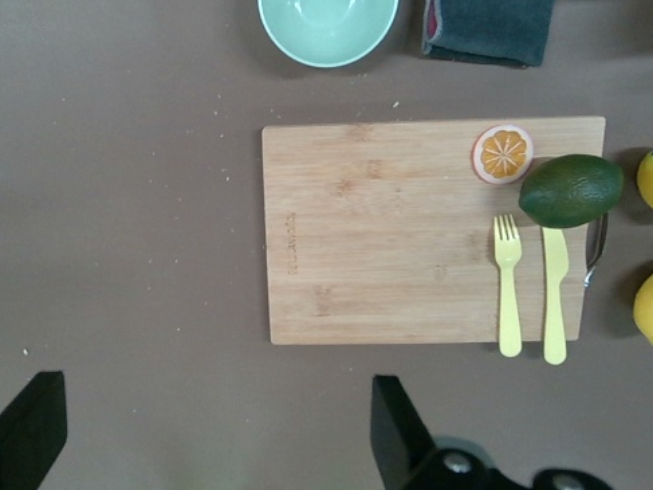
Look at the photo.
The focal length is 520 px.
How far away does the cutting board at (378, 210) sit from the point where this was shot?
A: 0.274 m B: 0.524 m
B
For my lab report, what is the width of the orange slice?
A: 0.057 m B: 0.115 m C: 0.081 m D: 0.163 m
A
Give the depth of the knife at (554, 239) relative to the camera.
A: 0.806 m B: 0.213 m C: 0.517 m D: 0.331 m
C
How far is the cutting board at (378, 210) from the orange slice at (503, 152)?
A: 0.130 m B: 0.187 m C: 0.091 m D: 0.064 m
A
